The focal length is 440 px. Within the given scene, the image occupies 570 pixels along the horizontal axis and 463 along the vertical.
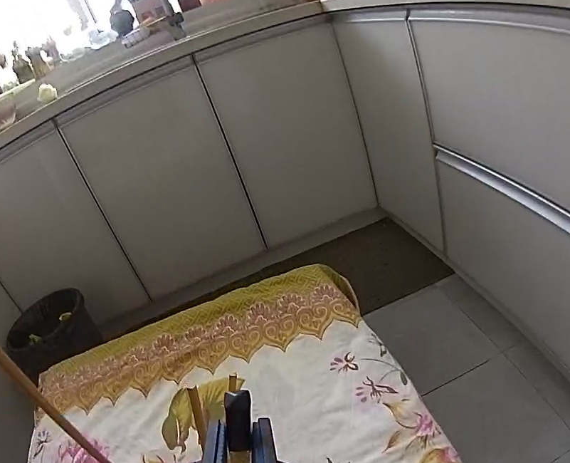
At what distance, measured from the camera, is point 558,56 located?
0.513 metres

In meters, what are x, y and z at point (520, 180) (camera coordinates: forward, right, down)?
(0.724, 0.431, -0.113)

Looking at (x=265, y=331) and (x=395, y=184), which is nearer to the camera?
(x=265, y=331)

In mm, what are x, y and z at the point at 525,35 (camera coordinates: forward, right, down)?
(557, 370, -321)

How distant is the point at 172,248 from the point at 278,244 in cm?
33.8

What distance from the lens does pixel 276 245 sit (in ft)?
4.627

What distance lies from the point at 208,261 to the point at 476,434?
920 millimetres

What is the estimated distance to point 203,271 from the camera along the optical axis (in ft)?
4.459

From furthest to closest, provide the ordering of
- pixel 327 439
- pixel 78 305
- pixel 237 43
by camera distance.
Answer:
pixel 237 43 → pixel 78 305 → pixel 327 439

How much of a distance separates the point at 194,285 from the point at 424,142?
2.693 feet

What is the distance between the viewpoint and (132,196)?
1.189 m

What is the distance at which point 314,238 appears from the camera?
1.445 metres

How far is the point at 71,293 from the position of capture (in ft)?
3.658

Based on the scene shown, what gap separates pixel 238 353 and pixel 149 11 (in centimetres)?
135.3

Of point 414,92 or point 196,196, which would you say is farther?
point 196,196

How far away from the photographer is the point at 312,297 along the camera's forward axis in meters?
0.763

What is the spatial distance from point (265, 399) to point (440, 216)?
70.9 cm

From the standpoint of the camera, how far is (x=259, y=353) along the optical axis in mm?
682

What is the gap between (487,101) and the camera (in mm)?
727

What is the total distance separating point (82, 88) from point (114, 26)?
0.645 metres

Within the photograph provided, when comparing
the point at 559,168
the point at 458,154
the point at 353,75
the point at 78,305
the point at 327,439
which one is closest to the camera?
the point at 327,439

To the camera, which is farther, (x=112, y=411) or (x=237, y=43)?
(x=237, y=43)

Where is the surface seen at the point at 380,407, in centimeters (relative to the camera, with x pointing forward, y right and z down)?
(53.4, 13.0, 22.5)
